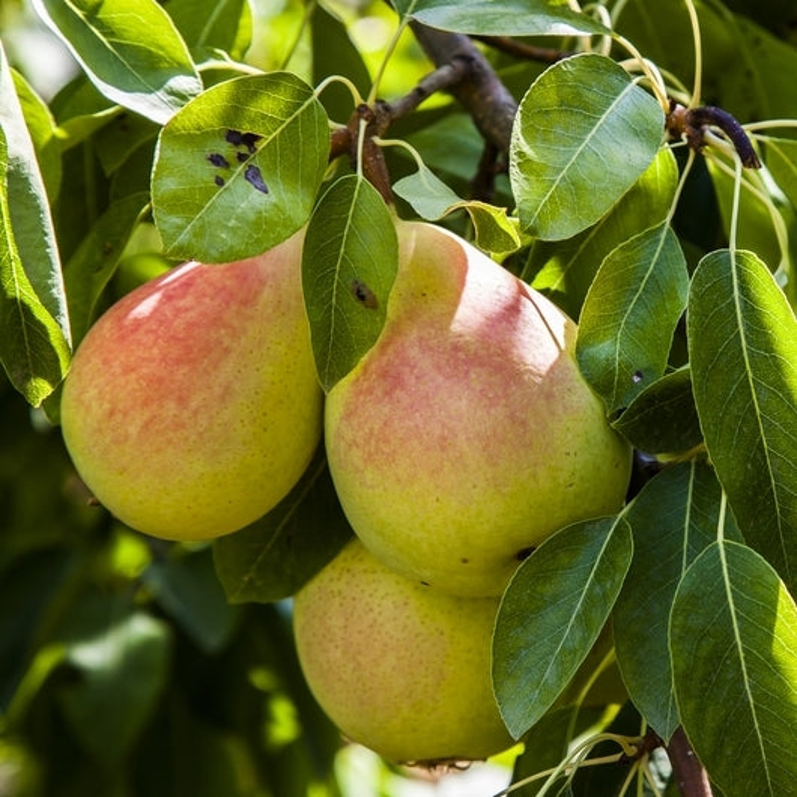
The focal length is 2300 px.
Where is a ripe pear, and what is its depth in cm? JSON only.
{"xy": [469, 423], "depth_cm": 54.1}
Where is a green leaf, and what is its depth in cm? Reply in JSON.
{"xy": [657, 579], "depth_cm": 55.4}
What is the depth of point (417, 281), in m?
0.572
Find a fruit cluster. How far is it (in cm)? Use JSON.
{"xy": [391, 451], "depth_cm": 54.8}
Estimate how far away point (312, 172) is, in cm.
55.6
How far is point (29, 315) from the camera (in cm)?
54.8
